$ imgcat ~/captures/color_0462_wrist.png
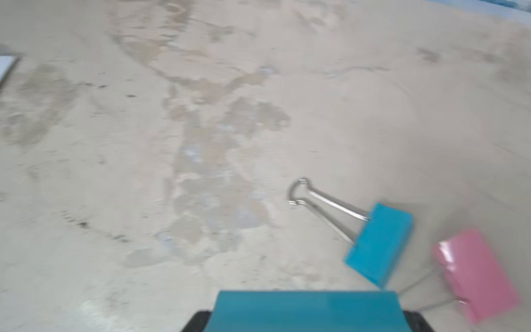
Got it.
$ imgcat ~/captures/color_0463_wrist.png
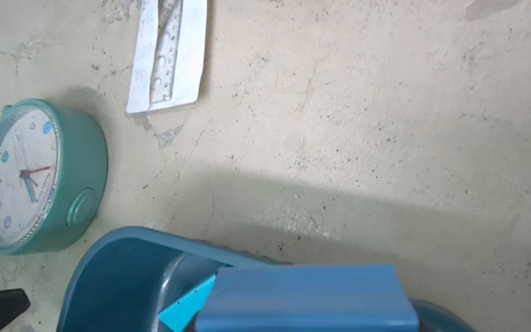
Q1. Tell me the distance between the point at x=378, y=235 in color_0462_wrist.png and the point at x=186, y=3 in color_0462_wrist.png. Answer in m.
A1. About 0.320 metres, straight-line.

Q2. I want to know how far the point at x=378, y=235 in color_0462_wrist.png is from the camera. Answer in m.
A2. It's 0.246 metres away.

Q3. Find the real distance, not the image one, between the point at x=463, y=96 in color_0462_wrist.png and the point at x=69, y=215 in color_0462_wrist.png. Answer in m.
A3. They're about 0.358 metres apart.

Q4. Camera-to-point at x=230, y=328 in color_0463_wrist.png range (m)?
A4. That's 0.079 metres.

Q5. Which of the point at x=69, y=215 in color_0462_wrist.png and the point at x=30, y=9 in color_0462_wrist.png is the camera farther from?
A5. The point at x=30, y=9 in color_0462_wrist.png is further.

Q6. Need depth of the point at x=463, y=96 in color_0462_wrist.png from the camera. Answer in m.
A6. That's 0.290 metres.

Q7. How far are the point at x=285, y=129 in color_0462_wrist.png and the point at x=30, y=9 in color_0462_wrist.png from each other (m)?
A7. Around 0.353 metres.

